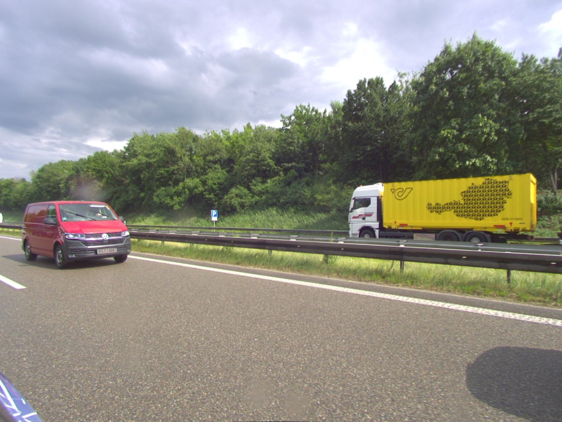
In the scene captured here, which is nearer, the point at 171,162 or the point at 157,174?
the point at 171,162

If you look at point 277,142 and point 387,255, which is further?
point 277,142

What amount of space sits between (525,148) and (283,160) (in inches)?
1187

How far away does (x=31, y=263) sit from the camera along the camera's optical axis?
11165mm

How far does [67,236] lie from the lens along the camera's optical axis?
34.2ft

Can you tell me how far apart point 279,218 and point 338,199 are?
811 cm

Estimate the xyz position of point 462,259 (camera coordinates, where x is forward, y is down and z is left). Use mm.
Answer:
(6615, 873, -3414)

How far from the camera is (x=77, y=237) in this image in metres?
10.5

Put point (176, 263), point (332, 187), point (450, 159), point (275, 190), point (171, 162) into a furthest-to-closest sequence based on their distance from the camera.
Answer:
1. point (171, 162)
2. point (275, 190)
3. point (332, 187)
4. point (450, 159)
5. point (176, 263)

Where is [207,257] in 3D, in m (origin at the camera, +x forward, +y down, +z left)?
(11.12, 1.45, 2.35)

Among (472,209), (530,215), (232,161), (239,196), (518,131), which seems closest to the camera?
(530,215)

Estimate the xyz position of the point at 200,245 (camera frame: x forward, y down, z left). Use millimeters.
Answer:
(12625, 1217, 2912)

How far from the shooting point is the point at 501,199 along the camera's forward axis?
1757 centimetres

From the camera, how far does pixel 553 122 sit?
25.5 m

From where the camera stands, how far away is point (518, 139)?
25.6m

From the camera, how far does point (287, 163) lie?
53461 millimetres

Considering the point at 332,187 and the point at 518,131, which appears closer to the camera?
the point at 518,131

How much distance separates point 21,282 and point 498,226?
19.4m

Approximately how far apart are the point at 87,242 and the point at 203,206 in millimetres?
46548

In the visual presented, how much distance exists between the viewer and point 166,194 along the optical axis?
64.0 metres

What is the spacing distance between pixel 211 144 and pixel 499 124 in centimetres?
4403

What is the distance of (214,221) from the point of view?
148ft

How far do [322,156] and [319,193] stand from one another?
14.1 m
